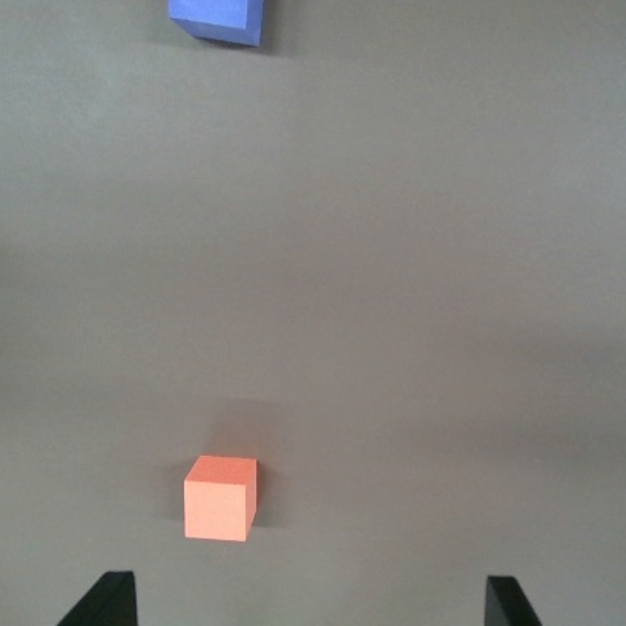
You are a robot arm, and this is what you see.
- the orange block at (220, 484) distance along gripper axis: 16.0 inches
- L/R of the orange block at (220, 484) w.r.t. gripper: left
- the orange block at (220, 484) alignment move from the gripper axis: 4.6 inches to the left, then 3.9 inches down
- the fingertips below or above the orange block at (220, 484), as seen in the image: below
